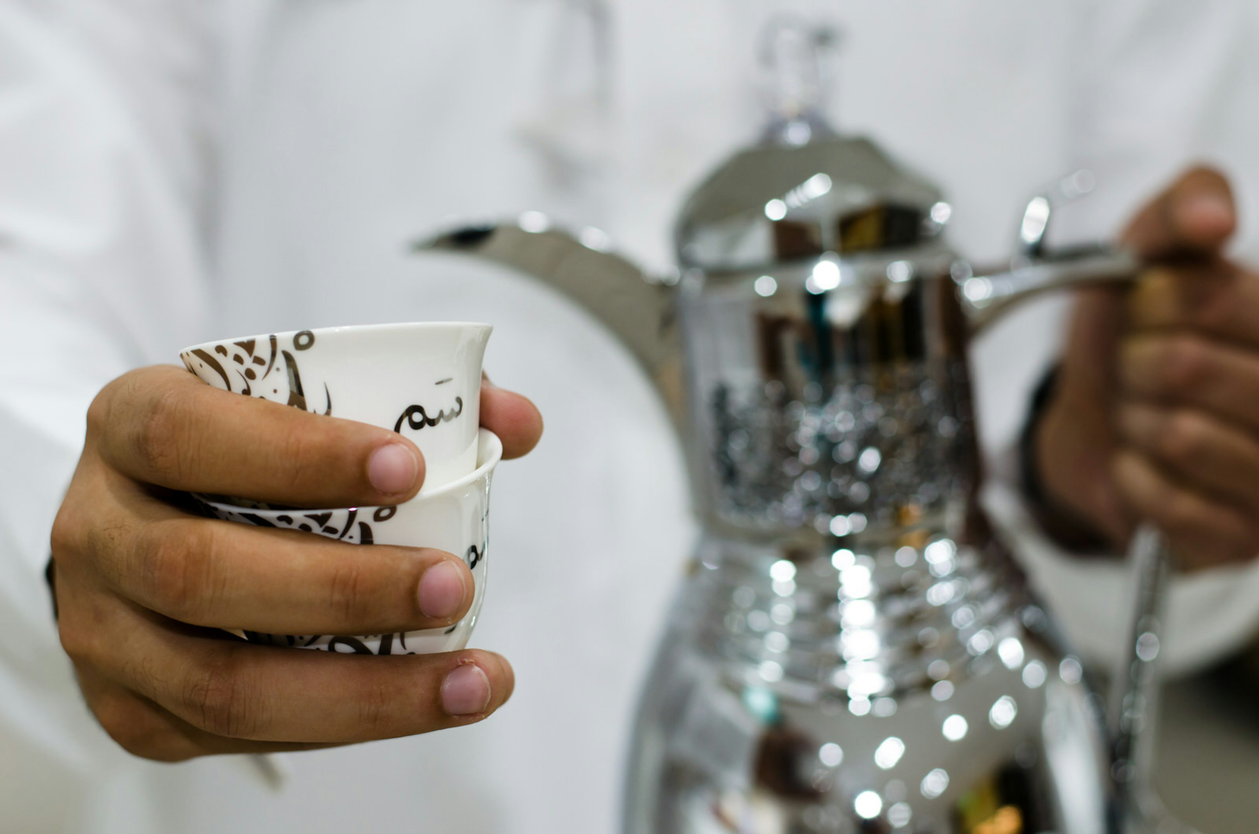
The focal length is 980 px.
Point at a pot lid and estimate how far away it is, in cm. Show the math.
Location: (803, 183)
Opposite edges: (680, 216), (924, 178)
Size in the image = √((924 - 680)² + (216 - 178)²) = 247 px
Real size ≈ 8.0 cm
Distance from the camera = focal length × real size / size in the image = 980 × 8.0 / 247 = 31.7 cm
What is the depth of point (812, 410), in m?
0.30
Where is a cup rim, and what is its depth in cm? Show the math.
Location: (348, 331)
Opposite edges: (179, 352), (491, 324)
Size in the image = √((491 - 179)² + (352 - 324)²) = 313 px
Real size ≈ 6.1 cm
Distance from the camera = focal length × real size / size in the image = 980 × 6.1 / 313 = 19.1 cm
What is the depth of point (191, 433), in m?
0.18
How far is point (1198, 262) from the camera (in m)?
0.41
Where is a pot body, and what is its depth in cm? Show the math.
Location: (827, 398)
Opposite edges: (689, 373), (971, 424)
Size in the image = √((971 - 689)² + (424 - 373)²) = 287 px
Real size ≈ 9.2 cm
Distance from the camera = focal length × real size / size in the image = 980 × 9.2 / 287 = 31.4 cm
